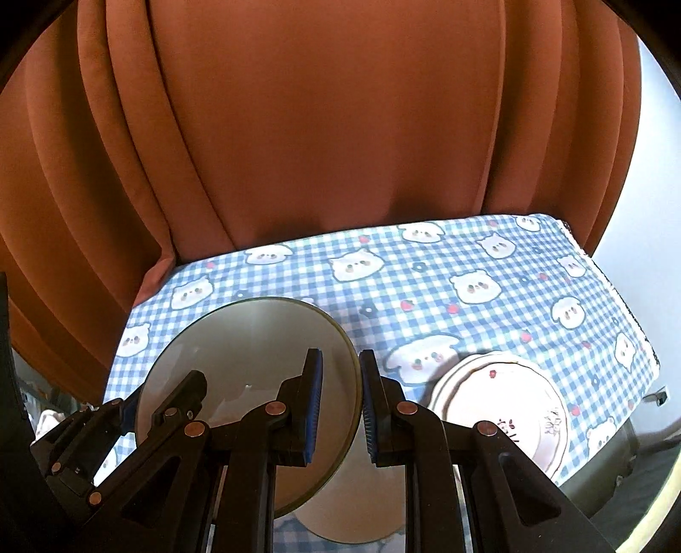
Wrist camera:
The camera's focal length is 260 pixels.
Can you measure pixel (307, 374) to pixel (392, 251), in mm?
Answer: 451 mm
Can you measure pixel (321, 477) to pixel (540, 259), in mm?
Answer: 640 mm
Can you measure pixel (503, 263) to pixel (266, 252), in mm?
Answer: 506 mm
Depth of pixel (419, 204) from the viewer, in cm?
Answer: 54.8 cm
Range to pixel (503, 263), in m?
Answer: 0.474 m
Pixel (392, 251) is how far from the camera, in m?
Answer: 0.517 m
